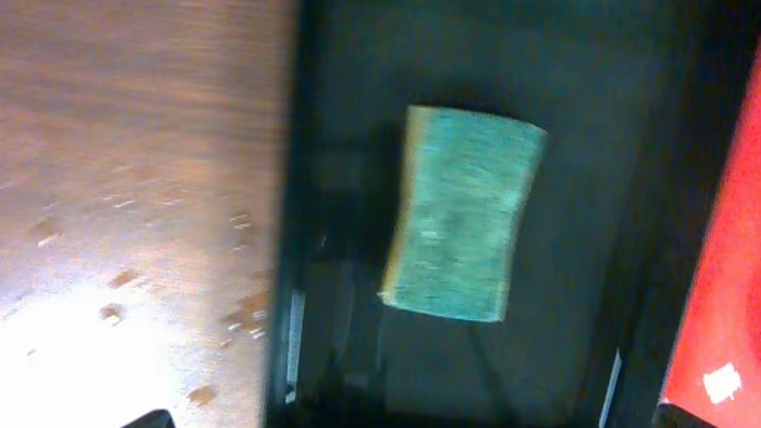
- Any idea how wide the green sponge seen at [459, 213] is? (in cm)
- 5.5 centimetres
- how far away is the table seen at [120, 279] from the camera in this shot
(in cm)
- 24.3 centimetres
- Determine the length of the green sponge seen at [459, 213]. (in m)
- 0.096 metres
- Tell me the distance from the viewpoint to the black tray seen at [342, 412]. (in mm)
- 267 millimetres
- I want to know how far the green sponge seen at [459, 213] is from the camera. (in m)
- 0.219 metres
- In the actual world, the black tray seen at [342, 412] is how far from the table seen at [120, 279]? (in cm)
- 13.5 centimetres
